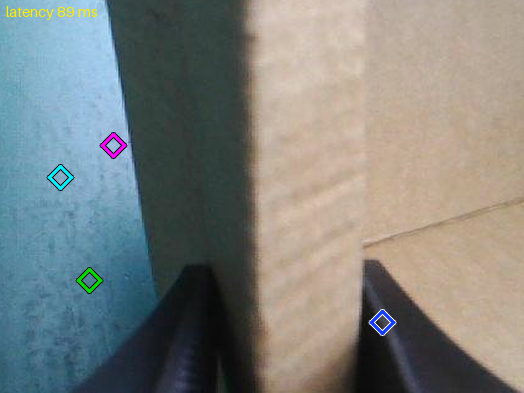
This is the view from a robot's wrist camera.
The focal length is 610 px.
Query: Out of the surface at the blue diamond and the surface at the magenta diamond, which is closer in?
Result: The surface at the blue diamond
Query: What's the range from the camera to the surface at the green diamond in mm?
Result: Roughly 326 millimeters
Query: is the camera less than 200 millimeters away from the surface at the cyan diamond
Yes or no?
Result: No
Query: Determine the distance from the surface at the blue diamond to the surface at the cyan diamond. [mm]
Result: Roughly 278 millimeters
